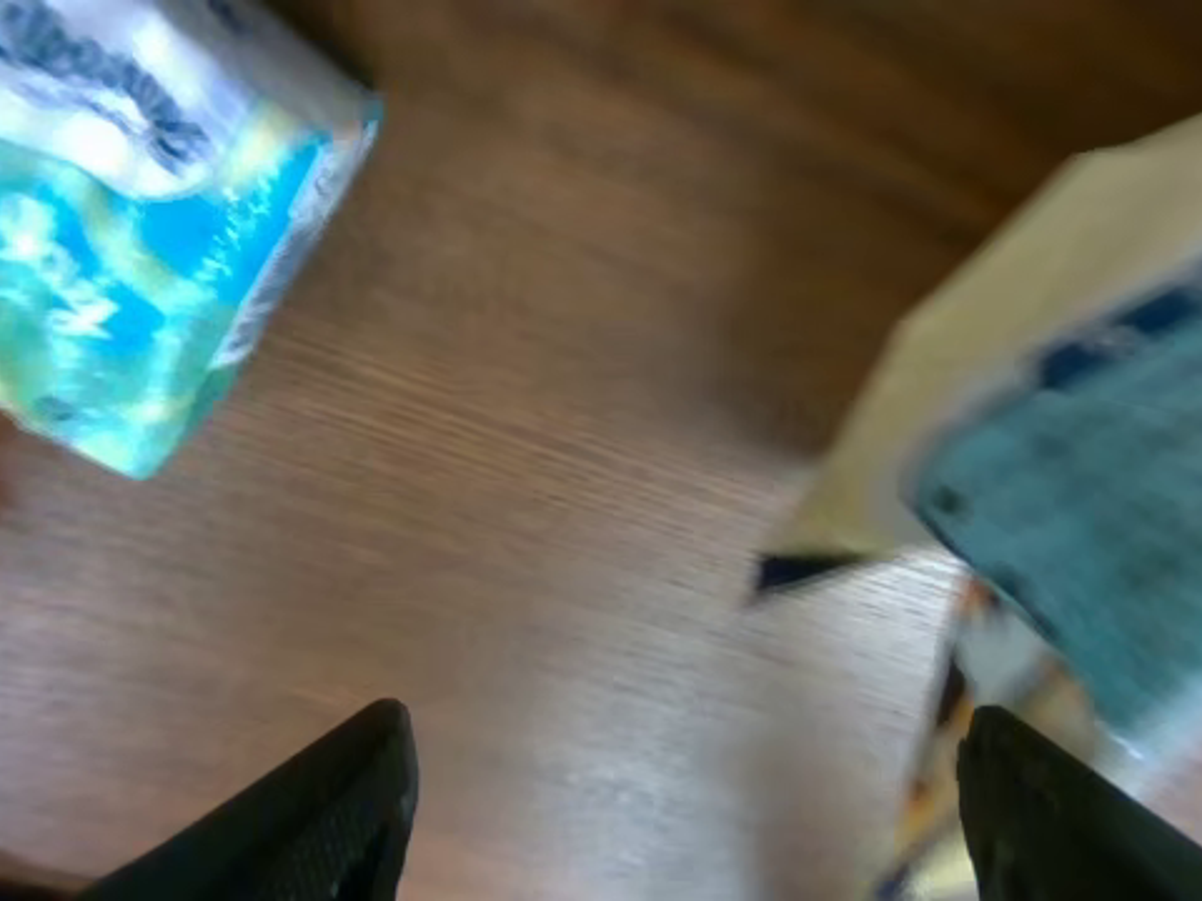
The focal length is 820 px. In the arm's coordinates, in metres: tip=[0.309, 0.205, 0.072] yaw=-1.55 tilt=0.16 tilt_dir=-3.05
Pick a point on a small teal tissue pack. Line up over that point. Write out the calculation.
Small teal tissue pack: at (106, 226)
Going straight down, the gripper lands at: (684, 402)
Error right in the picture ≈ -0.080 m
Error up in the picture ≈ 0.046 m
Picture right, in the arm's axes = (cos(yaw), sin(yaw)) = (cos(-1.55), sin(-1.55)) = (0.021, -1.000)
Picture up, in the arm's axes = (-sin(yaw), cos(yaw)) = (1.000, 0.021)
Move = error right × picture right + error up × picture up = -0.080 × (0.021, -1.000) + 0.046 × (1.000, 0.021) = (0.044, 0.081) m
Target = tip + move = (0.309, 0.205) + (0.044, 0.081) = (0.353, 0.286) m
Length of the move = √(0.044² + 0.081²) = 0.092 m
Already lined up (within 0.02 m)? 0.092 ≥ 0.02, so no
